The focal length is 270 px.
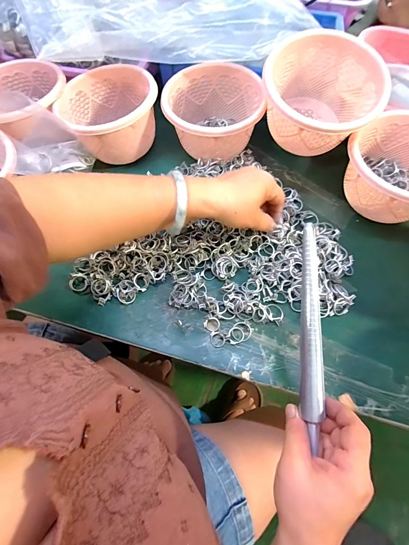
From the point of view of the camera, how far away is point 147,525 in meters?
0.165

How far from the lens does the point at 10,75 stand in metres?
0.440

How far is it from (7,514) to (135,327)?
0.212 m

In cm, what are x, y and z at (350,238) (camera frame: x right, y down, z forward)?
(20.4, -4.8, 38.2)

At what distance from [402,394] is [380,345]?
5.3cm

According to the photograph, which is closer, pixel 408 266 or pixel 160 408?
pixel 160 408

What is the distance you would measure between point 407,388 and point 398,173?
293 millimetres

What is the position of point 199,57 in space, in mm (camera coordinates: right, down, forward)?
(-7, -310, 393)

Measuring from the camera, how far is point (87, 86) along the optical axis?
43.1 centimetres

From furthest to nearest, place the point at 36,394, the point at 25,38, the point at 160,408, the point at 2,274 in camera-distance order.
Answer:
the point at 25,38, the point at 160,408, the point at 2,274, the point at 36,394

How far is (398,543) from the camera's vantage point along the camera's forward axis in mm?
756

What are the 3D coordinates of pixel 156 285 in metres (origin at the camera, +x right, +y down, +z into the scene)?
(-0.063, 0.017, 0.359)

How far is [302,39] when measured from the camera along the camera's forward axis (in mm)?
343

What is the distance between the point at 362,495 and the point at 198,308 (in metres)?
0.222

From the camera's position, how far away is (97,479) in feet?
0.551

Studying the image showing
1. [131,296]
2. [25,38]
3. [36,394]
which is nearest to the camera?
[36,394]

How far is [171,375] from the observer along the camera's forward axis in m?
0.821

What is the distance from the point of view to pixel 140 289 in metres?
0.351

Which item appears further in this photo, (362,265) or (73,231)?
(362,265)

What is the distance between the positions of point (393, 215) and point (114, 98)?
1.519ft

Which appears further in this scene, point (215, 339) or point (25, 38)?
point (25, 38)

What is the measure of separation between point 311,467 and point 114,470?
6.05 inches

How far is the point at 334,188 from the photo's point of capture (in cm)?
42.7
